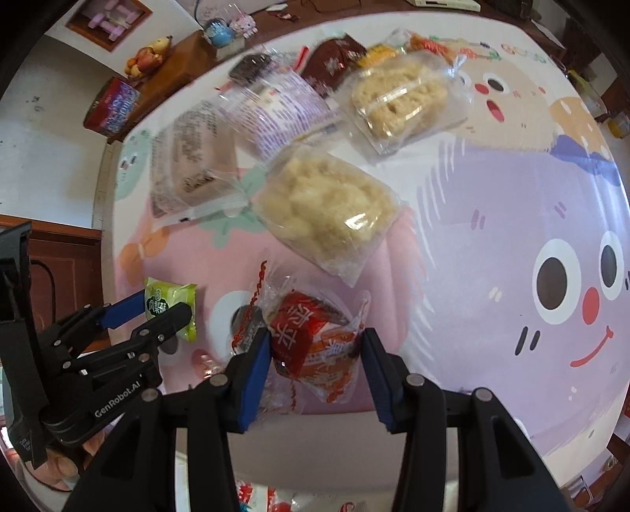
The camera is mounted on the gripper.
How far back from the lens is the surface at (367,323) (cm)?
15.9
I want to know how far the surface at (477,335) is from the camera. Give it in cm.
13.7
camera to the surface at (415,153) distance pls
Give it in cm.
15.1
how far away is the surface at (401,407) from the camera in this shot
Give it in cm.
6.8
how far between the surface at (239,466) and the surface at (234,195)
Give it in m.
0.265
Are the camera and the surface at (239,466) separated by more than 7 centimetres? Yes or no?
Yes
